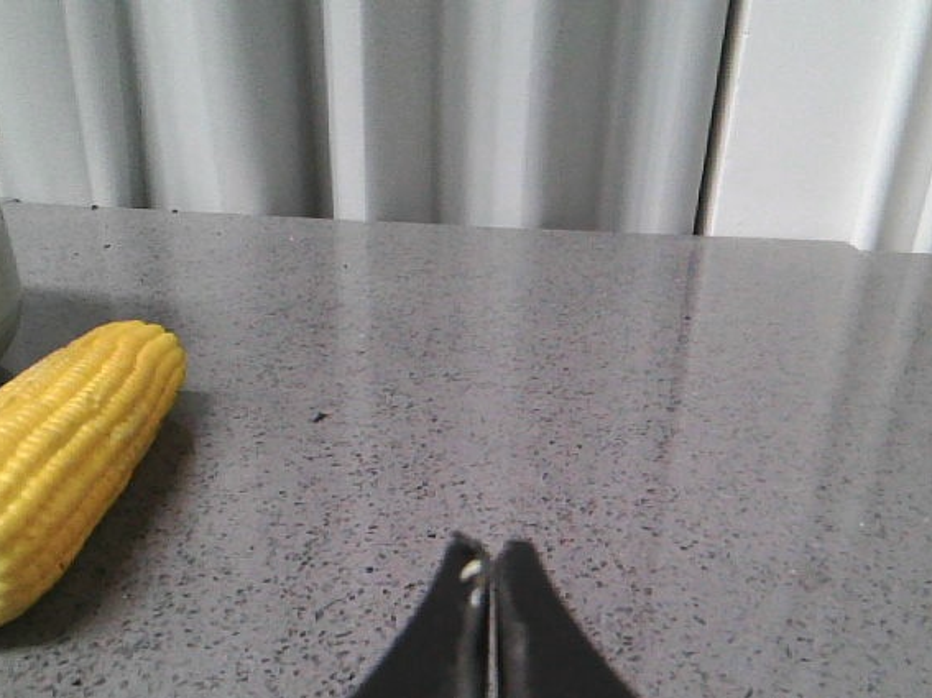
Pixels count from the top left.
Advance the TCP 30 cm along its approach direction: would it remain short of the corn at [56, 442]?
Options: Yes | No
No
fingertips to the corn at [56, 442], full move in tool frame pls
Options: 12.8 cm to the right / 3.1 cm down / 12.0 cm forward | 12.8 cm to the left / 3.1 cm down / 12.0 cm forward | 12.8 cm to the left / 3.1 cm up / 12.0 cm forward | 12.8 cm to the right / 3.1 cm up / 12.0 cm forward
12.8 cm to the left / 3.1 cm down / 12.0 cm forward
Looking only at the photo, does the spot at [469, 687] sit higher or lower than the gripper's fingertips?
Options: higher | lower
lower
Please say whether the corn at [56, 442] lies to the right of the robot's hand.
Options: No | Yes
No
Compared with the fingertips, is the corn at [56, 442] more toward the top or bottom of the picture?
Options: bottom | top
top
